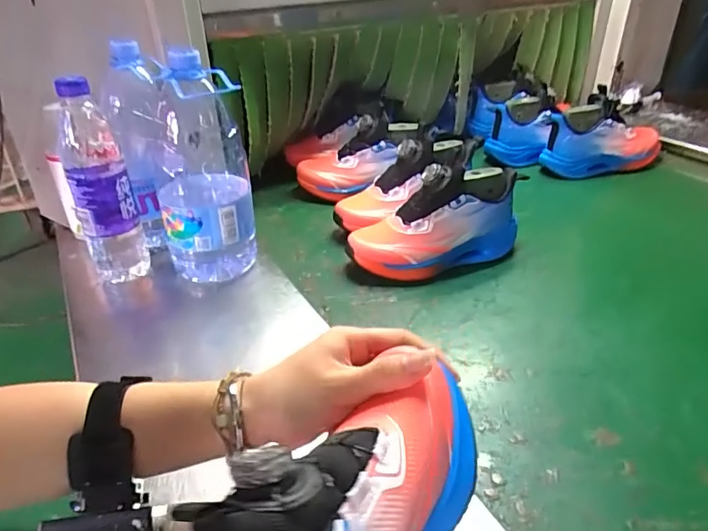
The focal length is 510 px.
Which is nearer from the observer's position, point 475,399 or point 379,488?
point 379,488

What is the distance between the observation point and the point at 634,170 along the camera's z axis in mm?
915

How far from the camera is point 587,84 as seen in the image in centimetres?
110.9

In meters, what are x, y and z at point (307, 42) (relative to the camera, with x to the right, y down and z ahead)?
(-0.074, -0.353, 0.807)

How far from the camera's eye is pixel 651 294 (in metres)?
0.64

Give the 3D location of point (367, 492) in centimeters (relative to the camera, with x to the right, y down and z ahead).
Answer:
(0.6, 10.2, 23.0)

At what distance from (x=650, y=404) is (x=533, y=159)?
1.926 feet

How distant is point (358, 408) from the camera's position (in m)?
0.29

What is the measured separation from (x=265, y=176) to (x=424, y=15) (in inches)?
15.24

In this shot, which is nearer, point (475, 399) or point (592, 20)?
point (475, 399)

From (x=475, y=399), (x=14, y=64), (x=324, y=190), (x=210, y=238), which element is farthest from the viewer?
(x=324, y=190)

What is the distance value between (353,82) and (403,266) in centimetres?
43.6

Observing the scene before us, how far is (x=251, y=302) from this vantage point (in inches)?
22.55

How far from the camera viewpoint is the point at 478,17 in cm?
92.7

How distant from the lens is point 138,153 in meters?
0.59

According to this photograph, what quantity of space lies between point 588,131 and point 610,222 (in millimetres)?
180

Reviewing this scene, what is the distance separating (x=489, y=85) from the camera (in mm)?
1021

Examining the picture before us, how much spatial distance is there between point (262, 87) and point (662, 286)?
2.065 ft

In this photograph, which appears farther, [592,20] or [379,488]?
[592,20]

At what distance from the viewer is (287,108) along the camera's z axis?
873mm

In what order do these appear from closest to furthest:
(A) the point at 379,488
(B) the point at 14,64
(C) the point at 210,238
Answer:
(A) the point at 379,488
(C) the point at 210,238
(B) the point at 14,64

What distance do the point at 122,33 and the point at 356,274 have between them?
1.280ft

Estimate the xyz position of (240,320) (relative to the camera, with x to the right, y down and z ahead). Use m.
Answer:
(-0.128, 0.061, 0.566)
